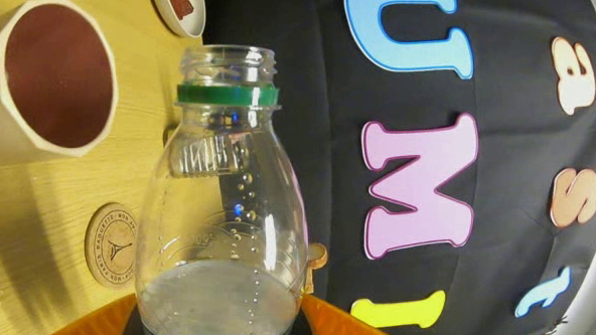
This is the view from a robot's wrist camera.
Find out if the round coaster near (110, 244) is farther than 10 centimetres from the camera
yes

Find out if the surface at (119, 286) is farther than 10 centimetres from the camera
yes

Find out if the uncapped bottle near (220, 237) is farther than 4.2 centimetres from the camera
yes

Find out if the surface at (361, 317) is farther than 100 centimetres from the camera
no

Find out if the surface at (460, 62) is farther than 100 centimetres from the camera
no

